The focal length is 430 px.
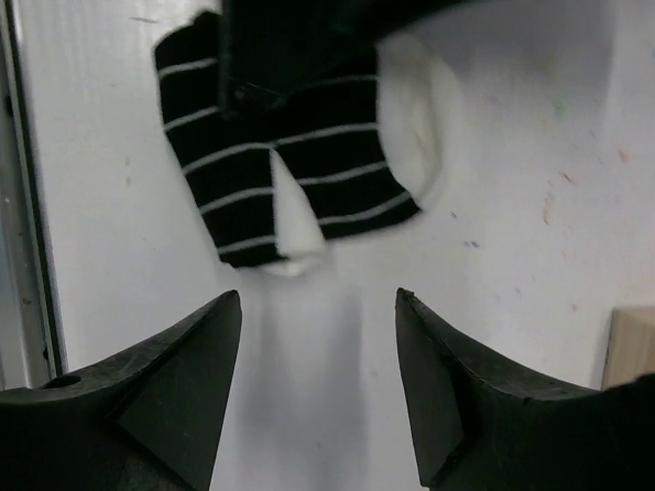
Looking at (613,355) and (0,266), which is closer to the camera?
(0,266)

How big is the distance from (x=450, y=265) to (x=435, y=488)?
0.117m

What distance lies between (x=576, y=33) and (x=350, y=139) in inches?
4.29

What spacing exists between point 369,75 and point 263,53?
0.144 feet

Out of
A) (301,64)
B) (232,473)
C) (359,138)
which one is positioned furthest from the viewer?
(232,473)

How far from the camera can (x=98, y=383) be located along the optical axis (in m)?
0.075

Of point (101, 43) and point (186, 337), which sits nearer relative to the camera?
point (186, 337)

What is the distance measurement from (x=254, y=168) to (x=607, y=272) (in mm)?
172

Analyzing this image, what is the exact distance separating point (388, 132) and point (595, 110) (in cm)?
9.3

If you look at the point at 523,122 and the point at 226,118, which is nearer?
the point at 226,118

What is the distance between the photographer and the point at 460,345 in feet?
0.315

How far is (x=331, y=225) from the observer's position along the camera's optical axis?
0.172 m

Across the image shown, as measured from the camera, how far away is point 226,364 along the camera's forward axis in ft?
0.426

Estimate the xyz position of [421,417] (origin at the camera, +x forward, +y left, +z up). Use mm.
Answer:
(106, -23, -43)

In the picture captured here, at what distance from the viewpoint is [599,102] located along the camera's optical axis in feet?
0.612

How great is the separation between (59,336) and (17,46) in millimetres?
117

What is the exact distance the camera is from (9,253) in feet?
0.577

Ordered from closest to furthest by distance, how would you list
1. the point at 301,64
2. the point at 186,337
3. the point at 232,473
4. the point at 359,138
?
the point at 186,337, the point at 301,64, the point at 359,138, the point at 232,473

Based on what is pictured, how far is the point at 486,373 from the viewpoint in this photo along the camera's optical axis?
7.8cm

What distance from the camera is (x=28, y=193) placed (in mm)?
173

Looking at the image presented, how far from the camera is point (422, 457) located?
105 mm

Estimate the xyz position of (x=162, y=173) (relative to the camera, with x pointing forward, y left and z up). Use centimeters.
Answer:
(17.6, 6.7, 2.9)

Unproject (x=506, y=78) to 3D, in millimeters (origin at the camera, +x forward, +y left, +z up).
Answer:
(181, -76, 70)
